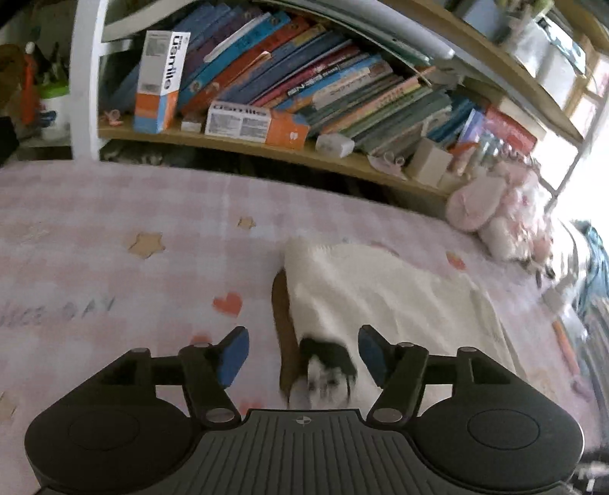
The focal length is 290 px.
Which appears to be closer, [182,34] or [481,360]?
[481,360]

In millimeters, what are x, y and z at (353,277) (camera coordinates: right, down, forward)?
(42, 26, 242)

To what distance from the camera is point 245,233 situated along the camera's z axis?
291 mm

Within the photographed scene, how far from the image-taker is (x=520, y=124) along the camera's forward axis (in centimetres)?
44.0

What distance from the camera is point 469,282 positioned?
0.31m

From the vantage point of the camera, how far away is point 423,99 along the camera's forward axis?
0.41 m

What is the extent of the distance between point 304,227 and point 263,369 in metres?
0.18

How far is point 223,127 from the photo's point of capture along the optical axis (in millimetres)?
355

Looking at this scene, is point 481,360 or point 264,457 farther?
point 481,360

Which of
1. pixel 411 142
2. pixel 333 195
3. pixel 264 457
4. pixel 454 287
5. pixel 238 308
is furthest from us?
pixel 411 142

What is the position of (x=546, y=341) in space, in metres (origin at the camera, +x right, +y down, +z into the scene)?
(0.380, 0.140, 0.310)

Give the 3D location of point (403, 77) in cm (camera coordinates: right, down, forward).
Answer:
(16.6, -29.1, 40.4)

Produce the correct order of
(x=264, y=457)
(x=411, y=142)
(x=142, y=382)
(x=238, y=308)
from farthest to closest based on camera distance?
(x=411, y=142)
(x=238, y=308)
(x=142, y=382)
(x=264, y=457)

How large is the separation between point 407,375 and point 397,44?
0.40 metres

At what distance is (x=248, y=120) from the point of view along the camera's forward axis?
35.7 cm

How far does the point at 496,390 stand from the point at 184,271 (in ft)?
0.76

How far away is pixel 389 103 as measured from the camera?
41.9 cm

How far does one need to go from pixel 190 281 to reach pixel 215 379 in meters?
0.17

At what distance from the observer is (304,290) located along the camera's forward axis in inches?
8.69

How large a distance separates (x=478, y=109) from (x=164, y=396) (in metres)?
0.62

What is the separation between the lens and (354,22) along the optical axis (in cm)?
28.5

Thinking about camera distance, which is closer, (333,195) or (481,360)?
(481,360)

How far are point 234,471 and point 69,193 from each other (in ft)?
1.18
